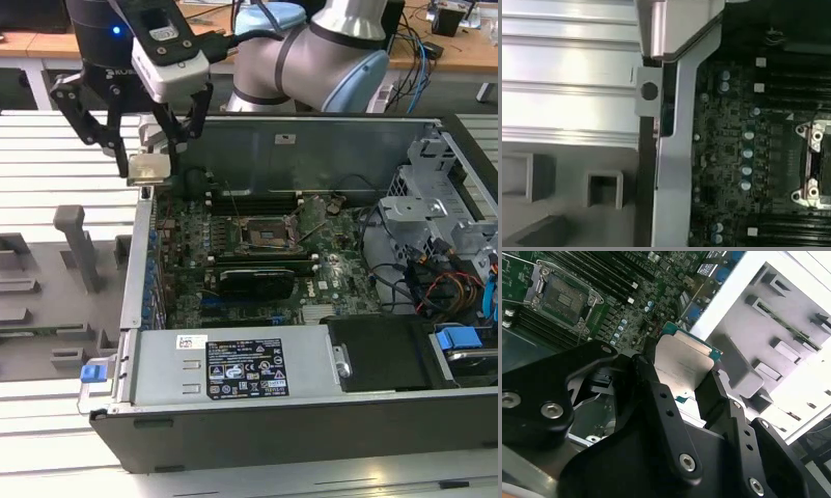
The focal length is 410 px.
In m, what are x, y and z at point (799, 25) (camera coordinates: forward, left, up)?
(0.283, -0.091, 0.066)

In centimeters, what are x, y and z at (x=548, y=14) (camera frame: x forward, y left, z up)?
(36.2, 10.2, 9.3)

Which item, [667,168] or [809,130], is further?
[809,130]

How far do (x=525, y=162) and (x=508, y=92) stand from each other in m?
0.063

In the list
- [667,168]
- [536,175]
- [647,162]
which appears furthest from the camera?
[647,162]

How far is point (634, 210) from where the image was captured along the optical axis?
343mm

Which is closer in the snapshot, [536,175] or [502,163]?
[536,175]

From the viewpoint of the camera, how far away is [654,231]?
0.602ft

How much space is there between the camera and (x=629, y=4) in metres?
0.364

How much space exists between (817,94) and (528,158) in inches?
9.44

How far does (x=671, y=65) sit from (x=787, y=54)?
0.569ft

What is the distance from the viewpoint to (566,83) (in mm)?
357

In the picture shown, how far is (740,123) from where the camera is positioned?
342 millimetres

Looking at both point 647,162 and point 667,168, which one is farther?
point 647,162

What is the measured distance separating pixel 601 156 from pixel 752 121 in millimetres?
131

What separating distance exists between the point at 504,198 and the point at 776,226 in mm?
221

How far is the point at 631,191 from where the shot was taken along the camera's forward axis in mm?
343

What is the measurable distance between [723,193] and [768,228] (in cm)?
4.8

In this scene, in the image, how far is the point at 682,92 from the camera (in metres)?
0.205

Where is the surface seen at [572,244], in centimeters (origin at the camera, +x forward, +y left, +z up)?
(34.0, 8.0, -10.4)

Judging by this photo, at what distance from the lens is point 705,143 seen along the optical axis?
0.340m

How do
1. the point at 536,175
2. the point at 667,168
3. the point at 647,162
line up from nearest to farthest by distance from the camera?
the point at 667,168, the point at 536,175, the point at 647,162

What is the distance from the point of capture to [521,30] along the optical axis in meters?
0.361
